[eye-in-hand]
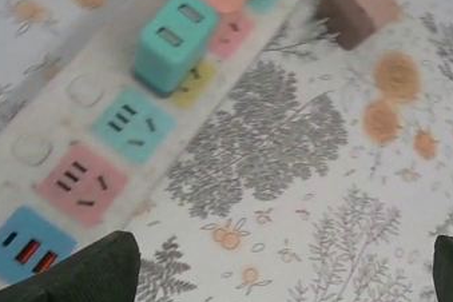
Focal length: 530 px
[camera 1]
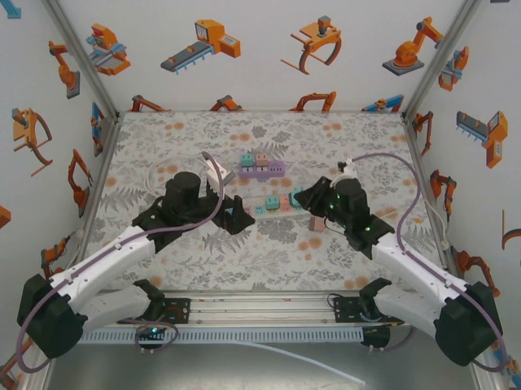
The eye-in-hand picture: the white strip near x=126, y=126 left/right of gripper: left
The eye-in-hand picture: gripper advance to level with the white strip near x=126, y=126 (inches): 4.8
